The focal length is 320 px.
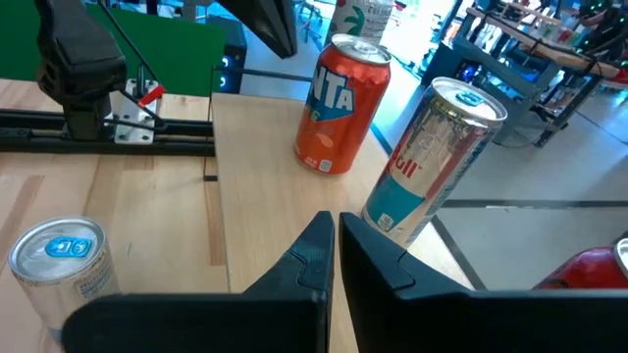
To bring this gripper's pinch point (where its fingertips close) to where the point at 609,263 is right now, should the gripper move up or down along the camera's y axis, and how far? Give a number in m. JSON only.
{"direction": "down", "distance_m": 0.020}

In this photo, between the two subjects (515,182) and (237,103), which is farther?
(515,182)

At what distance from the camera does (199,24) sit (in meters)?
1.32

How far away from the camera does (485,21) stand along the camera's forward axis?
120.77 inches

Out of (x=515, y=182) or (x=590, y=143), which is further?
(x=590, y=143)

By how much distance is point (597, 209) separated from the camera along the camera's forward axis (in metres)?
2.45

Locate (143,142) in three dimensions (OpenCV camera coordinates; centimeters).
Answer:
(-25.1, -4.6, 47.2)

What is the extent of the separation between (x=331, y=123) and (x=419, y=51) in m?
4.08

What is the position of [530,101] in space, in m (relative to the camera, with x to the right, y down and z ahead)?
(1.890, -0.629, 2.756)

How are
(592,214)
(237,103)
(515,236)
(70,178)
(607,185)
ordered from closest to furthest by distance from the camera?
(237,103)
(70,178)
(515,236)
(592,214)
(607,185)

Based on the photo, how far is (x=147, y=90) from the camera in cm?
56.5

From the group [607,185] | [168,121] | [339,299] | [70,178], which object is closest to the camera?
[339,299]

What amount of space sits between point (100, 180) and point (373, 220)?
1.225 ft

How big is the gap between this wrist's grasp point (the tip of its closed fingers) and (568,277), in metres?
0.12

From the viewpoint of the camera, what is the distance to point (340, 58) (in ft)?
0.83

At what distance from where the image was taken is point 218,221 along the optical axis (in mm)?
427

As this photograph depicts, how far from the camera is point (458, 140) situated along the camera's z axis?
0.20 m

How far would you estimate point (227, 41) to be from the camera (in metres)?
1.75

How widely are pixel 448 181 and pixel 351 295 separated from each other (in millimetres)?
160

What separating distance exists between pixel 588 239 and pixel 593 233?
0.371 feet

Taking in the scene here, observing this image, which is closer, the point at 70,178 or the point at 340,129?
the point at 340,129

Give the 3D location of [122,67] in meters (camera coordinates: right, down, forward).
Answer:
(-0.245, -0.136, 0.406)

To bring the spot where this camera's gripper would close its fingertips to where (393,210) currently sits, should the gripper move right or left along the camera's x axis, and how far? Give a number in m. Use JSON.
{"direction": "right", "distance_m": 0.051}

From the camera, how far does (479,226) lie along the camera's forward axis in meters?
1.93

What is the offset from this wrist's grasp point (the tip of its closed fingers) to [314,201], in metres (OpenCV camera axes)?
(-0.009, 0.007, 0.183)

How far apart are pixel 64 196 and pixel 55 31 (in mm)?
193

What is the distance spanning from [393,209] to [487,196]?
227.0 cm
